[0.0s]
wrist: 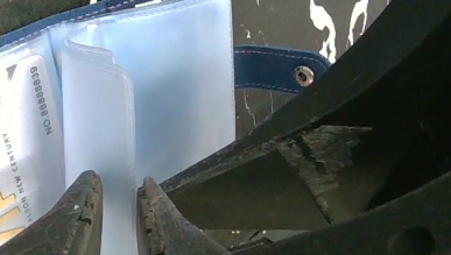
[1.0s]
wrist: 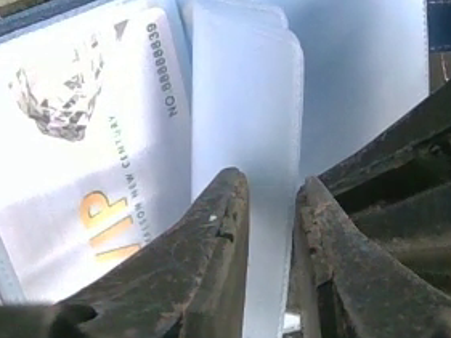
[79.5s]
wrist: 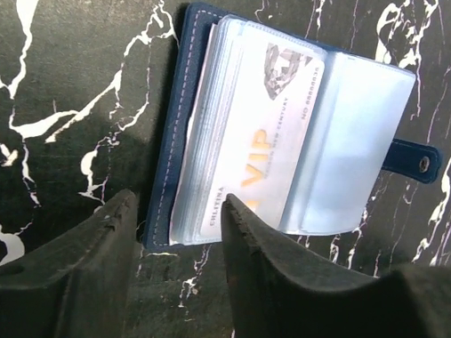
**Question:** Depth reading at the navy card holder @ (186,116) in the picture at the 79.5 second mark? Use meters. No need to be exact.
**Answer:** 0.15 m

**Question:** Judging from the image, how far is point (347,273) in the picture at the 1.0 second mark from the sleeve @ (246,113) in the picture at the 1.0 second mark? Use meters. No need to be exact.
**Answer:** 0.07 m

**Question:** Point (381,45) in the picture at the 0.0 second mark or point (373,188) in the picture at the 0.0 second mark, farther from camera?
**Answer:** point (373,188) in the picture at the 0.0 second mark

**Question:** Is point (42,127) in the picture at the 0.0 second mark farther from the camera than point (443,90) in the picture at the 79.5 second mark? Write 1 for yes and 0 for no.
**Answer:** 0

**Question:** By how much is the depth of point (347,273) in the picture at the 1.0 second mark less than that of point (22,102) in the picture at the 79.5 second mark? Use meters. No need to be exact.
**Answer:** 0.03 m

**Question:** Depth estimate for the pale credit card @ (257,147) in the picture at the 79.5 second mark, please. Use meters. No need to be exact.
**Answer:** 0.17 m

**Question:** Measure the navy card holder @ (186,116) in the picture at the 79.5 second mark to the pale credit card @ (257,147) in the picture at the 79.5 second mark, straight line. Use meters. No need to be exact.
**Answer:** 0.04 m

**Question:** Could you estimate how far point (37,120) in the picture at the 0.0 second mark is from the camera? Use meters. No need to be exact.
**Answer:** 0.16 m

